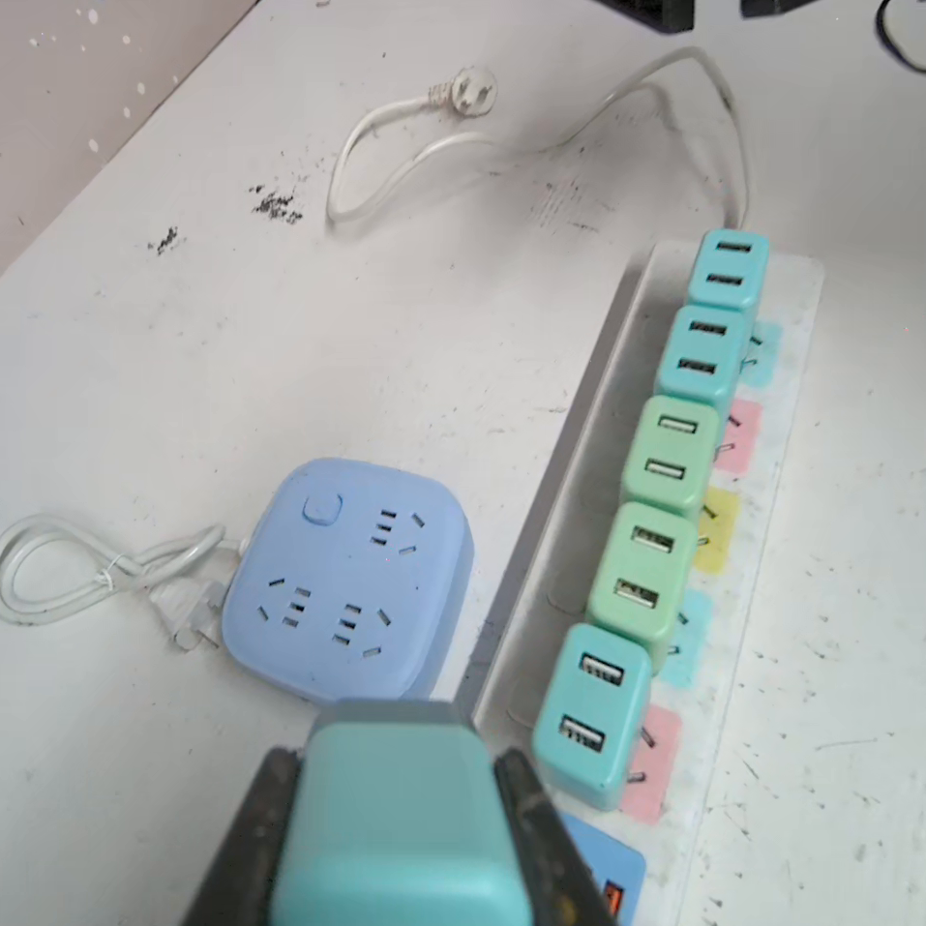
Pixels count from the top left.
how far and which way, in camera directions (left/right, up/down, forward/back), is the white strip at pixel (580,462) from the blue hub at pixel (353,583)? (in inches) -> right 3.9 / up 1.9 / forward 0.1
What horizontal direction, left or right, takes the white strip to the teal plug in this picture? -> left
The direction from the teal plug to the white strip in the image: down or up? -> up
Based on the photo, is the blue hub too wide to grip with fingers that open to 2 in? True or false? -> true
To end up at the teal plug, does the white strip have to move farther from the camera or closer to it? -> closer
